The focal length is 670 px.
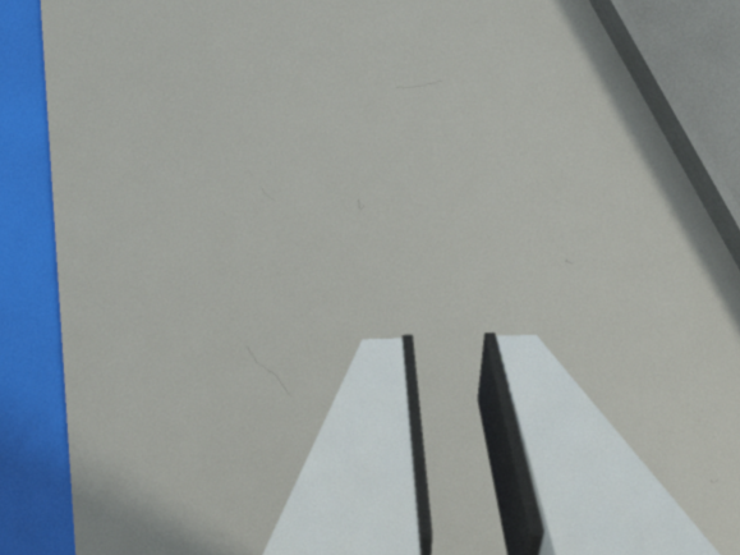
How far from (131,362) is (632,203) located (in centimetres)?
14.9

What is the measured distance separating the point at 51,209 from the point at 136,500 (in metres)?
0.086

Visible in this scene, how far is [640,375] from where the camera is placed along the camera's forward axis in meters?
0.186

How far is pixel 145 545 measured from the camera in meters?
0.181

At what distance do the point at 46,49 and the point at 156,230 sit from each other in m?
0.065

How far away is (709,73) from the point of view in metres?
0.192

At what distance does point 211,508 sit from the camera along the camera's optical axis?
7.17 inches

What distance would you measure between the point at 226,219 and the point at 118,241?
3.2 cm

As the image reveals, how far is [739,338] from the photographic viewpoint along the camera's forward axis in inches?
7.35

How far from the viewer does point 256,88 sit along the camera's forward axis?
0.195 meters

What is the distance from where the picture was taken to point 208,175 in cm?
19.2

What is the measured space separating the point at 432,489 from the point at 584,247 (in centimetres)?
8.0

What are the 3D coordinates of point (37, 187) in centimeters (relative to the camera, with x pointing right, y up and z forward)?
(-9.6, 2.6, 19.3)

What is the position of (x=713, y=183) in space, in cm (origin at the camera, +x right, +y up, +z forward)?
(9.3, 2.6, 18.1)

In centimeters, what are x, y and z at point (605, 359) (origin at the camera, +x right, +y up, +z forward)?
(6.5, -2.3, 18.6)

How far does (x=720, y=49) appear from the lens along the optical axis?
193 mm

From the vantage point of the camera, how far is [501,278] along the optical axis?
18.9cm
